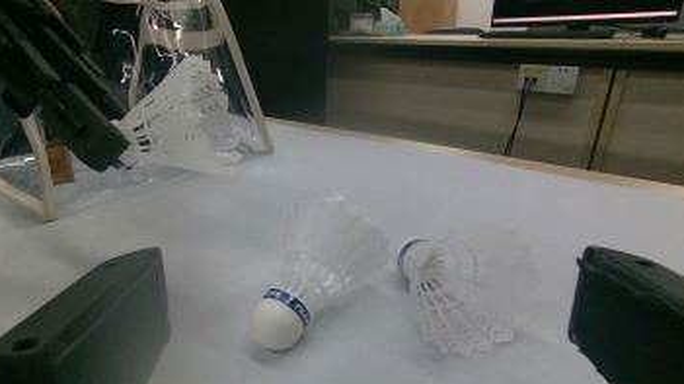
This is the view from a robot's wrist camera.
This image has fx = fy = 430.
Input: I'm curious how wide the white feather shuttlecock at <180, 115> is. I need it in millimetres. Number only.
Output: 49
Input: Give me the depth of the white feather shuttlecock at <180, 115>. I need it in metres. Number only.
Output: 0.210
